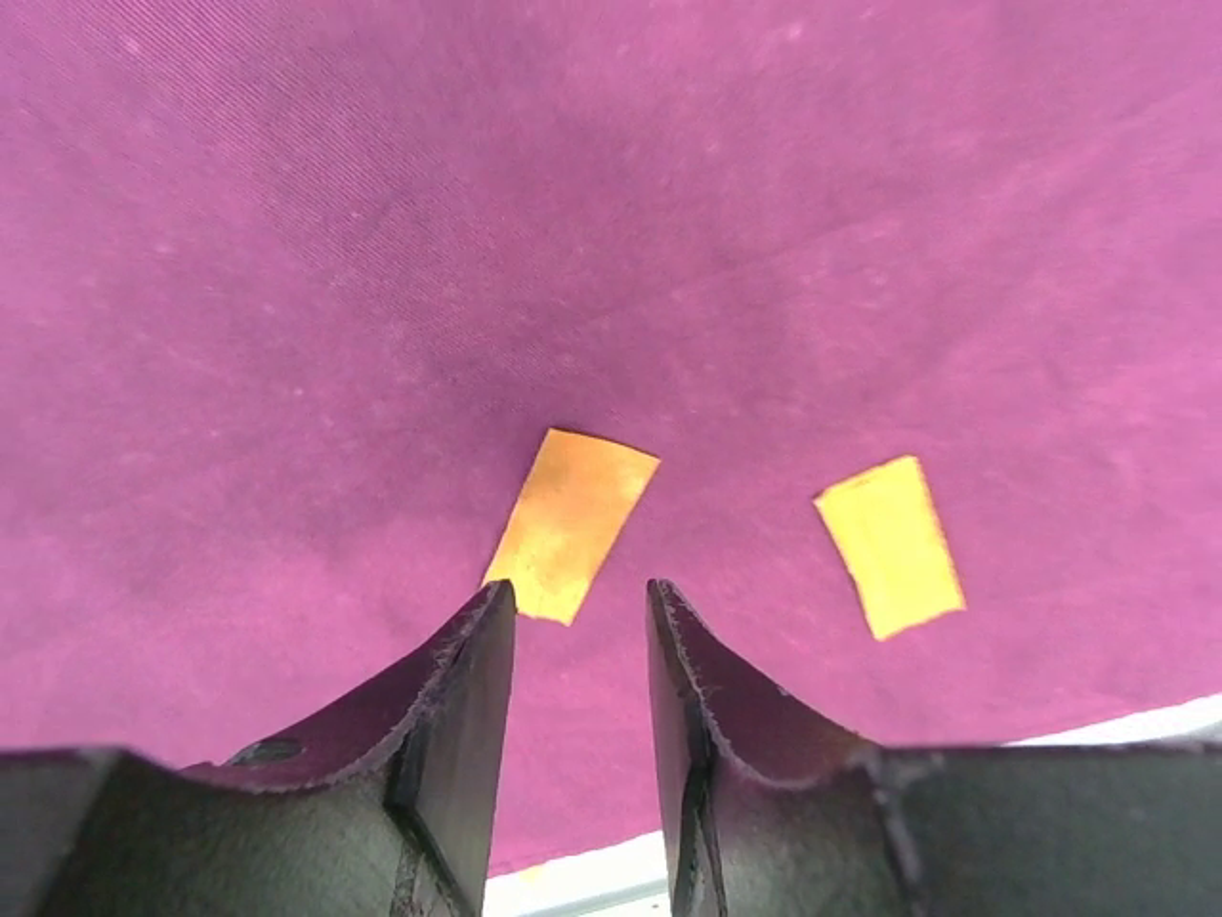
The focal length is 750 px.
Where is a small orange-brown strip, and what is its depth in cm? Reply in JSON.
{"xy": [583, 488], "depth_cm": 16.5}
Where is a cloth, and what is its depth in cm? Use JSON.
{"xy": [333, 249], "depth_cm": 12.8}
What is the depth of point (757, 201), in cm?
12.9
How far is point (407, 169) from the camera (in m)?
0.12
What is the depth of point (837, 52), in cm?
11.5
